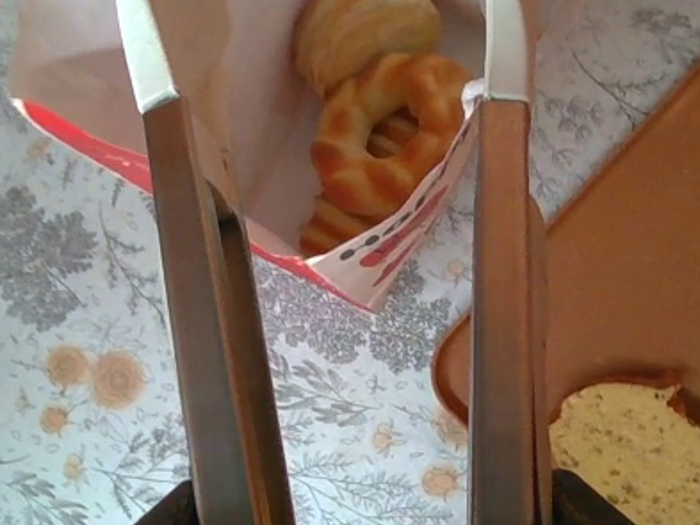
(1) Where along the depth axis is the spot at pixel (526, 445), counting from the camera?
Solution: About 0.080 meters.
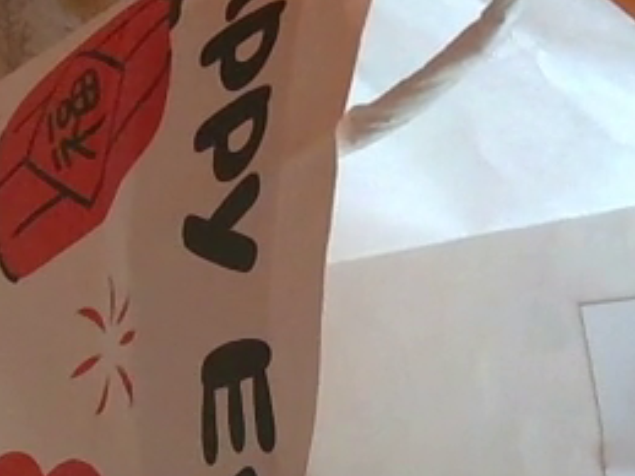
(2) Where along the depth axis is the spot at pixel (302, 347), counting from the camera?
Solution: About 0.106 meters.
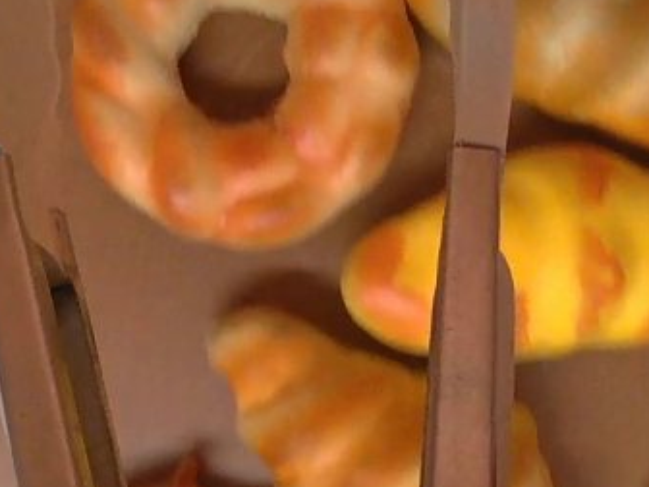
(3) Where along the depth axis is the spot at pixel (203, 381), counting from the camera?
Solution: About 0.251 meters.
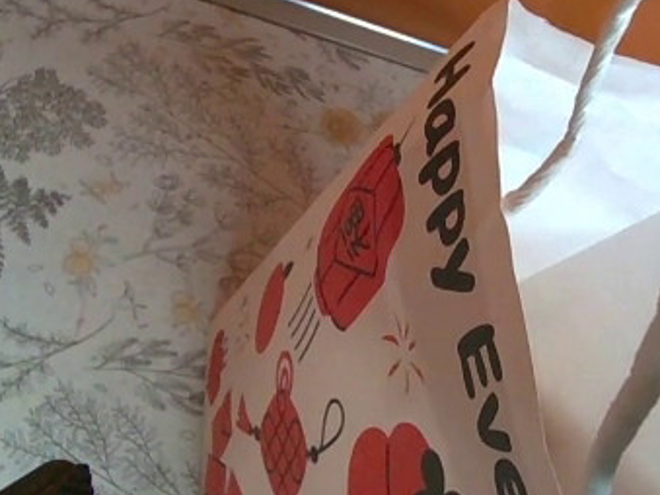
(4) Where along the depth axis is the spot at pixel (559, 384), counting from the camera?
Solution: About 0.319 meters.
